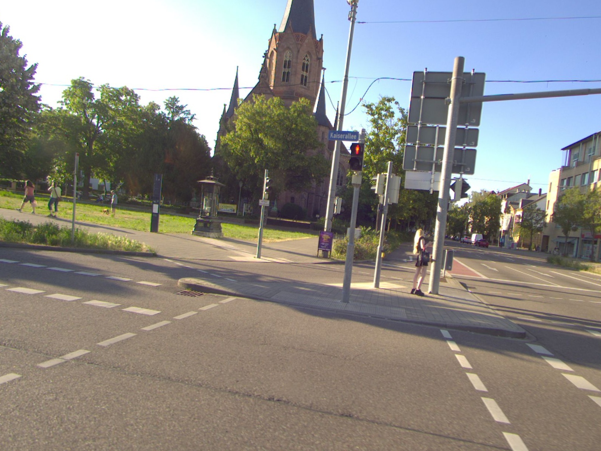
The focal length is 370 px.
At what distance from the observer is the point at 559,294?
13.0m

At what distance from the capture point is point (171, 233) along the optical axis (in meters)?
19.5

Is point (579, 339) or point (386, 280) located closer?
point (579, 339)

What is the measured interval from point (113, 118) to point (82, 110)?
4.51 meters

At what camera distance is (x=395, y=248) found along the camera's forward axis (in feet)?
112

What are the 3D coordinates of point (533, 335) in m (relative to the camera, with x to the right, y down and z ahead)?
(4.40, 1.99, 6.71)

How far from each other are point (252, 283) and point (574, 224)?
64024 millimetres

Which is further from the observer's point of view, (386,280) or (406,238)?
(406,238)

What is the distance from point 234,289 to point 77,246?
707 cm

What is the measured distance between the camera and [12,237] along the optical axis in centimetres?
1275

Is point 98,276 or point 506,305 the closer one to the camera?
point 98,276

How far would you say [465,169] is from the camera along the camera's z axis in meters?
10.3

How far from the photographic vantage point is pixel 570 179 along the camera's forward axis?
65.6 metres

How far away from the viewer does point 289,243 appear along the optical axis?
2385cm

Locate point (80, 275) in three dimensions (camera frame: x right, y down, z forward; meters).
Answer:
(-4.60, 1.01, 8.04)

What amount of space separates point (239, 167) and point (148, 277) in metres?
36.8

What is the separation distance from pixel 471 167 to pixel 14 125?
51.9ft

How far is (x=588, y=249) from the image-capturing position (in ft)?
186

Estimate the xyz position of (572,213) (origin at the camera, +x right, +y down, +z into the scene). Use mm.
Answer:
(41075, -1804, 53744)

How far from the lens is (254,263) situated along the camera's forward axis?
547 inches

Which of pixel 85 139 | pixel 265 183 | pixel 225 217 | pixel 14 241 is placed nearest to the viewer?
pixel 14 241

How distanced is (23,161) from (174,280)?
6666 centimetres

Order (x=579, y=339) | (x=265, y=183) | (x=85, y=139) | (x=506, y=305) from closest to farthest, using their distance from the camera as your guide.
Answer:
1. (x=579, y=339)
2. (x=506, y=305)
3. (x=265, y=183)
4. (x=85, y=139)
